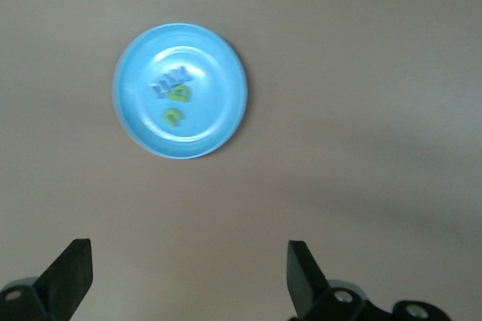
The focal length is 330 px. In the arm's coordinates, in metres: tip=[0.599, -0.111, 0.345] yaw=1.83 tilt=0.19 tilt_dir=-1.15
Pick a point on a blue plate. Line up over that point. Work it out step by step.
Blue plate: pixel (179, 87)
Spot straight below the gripper: (247, 147)
Error right in the picture ≈ -0.100 m
Error up in the picture ≈ 0.092 m
Picture right, in the arm's axes = (cos(yaw), sin(yaw)) = (cos(1.83), sin(1.83)) = (-0.256, 0.967)
Picture up, in the arm's axes = (-sin(yaw), cos(yaw)) = (-0.967, -0.256)
Move = error right · picture right + error up · picture up = -0.100 · (-0.256, 0.967) + 0.092 · (-0.967, -0.256) = (-0.063, -0.120) m
Target = tip + move = (0.599, -0.111) + (-0.063, -0.120) = (0.536, -0.231) m
Distance to move = √((-0.063)² + (-0.120)²) = 0.136 m
Lined up to begin with (within 0.02 m)? 0.136 ≥ 0.02, so no
